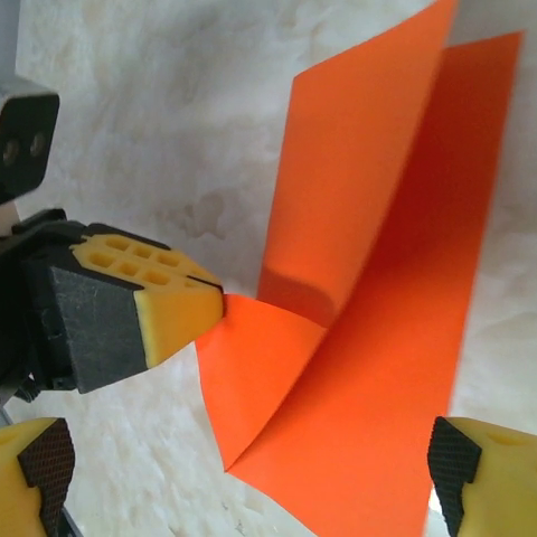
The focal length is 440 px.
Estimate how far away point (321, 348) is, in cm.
18.8
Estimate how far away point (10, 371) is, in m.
0.177
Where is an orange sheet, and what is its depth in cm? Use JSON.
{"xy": [328, 371], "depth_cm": 18.4}
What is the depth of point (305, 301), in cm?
19.3
